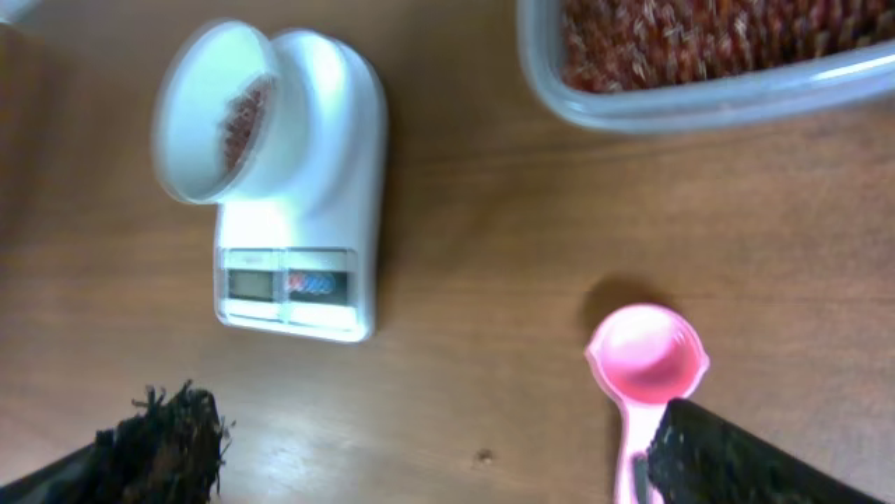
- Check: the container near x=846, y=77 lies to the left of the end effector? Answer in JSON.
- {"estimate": false}
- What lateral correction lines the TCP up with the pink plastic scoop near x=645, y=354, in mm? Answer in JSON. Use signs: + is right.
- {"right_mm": 93}
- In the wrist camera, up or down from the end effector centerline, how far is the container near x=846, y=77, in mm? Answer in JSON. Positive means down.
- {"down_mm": -62}
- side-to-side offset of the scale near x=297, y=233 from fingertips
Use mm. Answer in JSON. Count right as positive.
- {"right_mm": -107}
